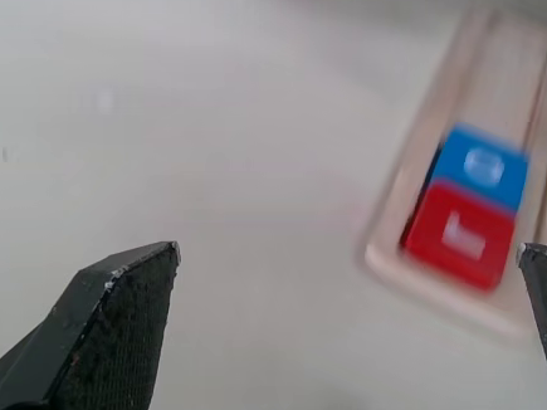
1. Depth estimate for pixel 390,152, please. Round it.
The camera is 7 inches from pixel 390,152.
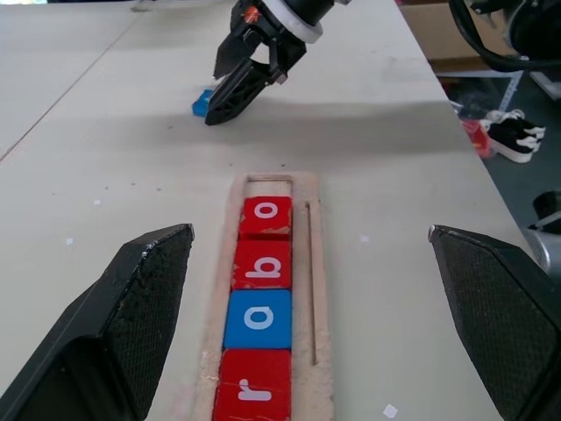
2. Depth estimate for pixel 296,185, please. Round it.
The camera is 9 inches from pixel 296,185.
